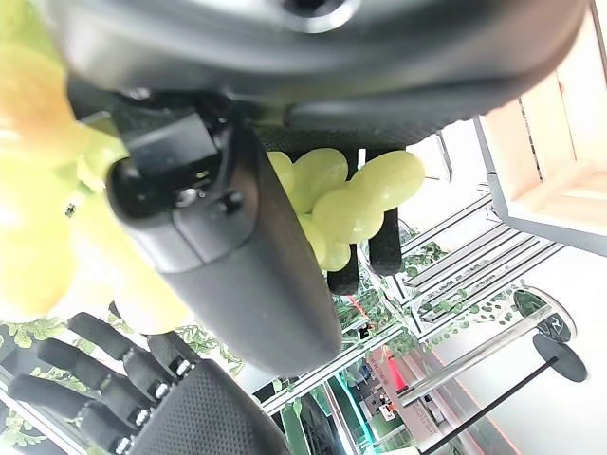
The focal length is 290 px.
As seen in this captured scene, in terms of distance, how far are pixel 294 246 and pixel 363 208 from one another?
0.171 ft

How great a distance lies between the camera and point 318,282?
78mm

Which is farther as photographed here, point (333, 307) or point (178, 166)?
point (333, 307)

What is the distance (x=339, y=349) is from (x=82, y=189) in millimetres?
91

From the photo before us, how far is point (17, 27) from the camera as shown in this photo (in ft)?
0.212

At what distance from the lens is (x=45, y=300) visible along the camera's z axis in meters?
0.093

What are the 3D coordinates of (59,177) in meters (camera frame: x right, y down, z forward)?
(-0.068, -0.018, 0.082)

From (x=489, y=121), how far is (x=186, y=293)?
50.8cm

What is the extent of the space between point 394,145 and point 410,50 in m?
0.065

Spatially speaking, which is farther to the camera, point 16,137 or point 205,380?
point 205,380

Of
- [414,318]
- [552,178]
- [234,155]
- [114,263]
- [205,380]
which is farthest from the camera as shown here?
[414,318]

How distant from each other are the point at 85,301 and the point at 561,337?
181.9 cm

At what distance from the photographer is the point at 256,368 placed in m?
0.082

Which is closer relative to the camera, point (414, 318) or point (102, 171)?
point (102, 171)

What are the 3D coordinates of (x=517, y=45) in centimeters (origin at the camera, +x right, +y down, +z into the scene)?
(4.0, -3.5, 5.1)

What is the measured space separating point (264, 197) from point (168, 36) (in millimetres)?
31

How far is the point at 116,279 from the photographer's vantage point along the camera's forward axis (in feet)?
0.256

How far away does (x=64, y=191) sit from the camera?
0.271 ft

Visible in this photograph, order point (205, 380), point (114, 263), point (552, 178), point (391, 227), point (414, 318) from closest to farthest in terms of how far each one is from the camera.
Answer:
point (114, 263) → point (391, 227) → point (205, 380) → point (552, 178) → point (414, 318)

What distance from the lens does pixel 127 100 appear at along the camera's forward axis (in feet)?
0.176

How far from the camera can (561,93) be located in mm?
402

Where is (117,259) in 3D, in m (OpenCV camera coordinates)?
(-0.048, 0.005, 0.076)

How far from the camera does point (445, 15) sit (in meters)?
0.046
